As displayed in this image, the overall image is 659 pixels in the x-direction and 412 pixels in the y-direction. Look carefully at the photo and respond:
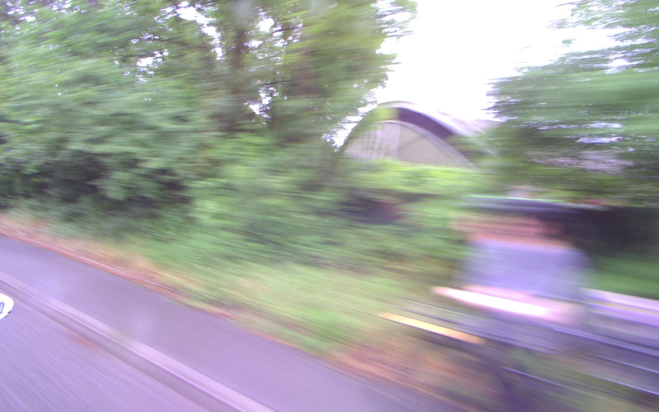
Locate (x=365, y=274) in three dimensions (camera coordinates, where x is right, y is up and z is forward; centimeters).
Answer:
(55, -92, 547)

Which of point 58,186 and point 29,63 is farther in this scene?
point 58,186

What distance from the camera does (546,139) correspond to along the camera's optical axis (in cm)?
377

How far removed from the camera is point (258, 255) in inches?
214

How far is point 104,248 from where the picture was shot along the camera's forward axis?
234 inches

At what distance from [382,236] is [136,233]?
5004mm

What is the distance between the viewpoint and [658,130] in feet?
7.41

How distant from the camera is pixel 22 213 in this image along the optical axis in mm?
8415

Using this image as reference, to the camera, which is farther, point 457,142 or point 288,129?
point 288,129

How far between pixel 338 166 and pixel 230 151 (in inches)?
102

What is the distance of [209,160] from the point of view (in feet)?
25.0

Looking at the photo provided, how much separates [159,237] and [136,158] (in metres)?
1.44

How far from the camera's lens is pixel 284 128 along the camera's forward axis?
871 centimetres

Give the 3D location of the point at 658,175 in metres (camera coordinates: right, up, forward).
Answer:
(3.14, 0.37, 3.25)

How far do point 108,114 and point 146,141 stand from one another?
0.86 meters

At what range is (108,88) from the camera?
6.49m

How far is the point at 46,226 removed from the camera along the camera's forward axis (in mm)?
8388

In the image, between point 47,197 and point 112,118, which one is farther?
point 47,197

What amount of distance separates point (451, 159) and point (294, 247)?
11.4m

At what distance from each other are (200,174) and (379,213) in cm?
374

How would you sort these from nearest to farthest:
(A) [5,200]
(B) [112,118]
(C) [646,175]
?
(C) [646,175] → (B) [112,118] → (A) [5,200]

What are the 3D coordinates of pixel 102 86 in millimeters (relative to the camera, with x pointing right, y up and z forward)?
(-4484, 2444, 6659)

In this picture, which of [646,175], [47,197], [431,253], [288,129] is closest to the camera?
[646,175]
